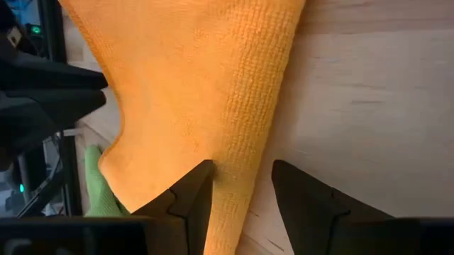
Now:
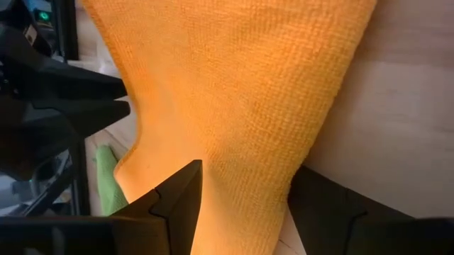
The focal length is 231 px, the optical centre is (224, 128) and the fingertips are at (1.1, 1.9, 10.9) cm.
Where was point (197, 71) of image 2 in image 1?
[167, 60]
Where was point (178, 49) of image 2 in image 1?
[149, 39]
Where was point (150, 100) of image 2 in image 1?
[129, 92]
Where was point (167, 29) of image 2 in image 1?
[138, 22]
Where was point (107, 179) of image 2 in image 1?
[94, 176]
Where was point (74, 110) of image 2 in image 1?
[49, 98]
